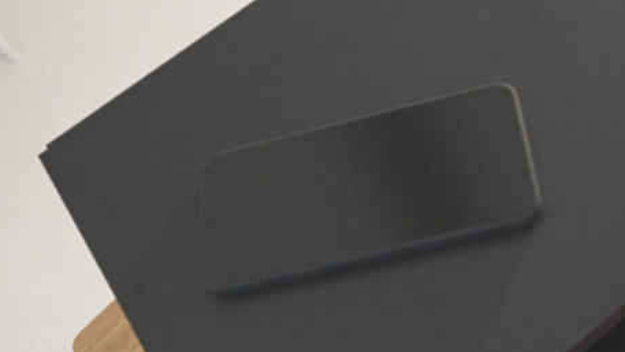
Please tell me the depth of the point at (x=334, y=4) as seen from the camera.
1) 1967 mm 2) 995 mm 3) 503 mm
3)

Can you see whether the point at (x=581, y=13) or the point at (x=248, y=18) is farther from the camera?
1) the point at (x=581, y=13) 2) the point at (x=248, y=18)
2)

Which has the larger distance to the camera, the point at (x=335, y=112) or the point at (x=572, y=351)?
1) the point at (x=572, y=351) 2) the point at (x=335, y=112)
2)

Say the depth of the point at (x=256, y=81).
1) 332 mm 2) 493 mm 3) 732 mm
2)

Check whether the distance from the camera to the point at (x=393, y=300) exceeds 700 mm.
1) Yes 2) No
2)

Kindly provide the distance between the point at (x=256, y=81) and the point at (x=335, y=112).
1) 52 mm 2) 22 mm 3) 34 mm
1)

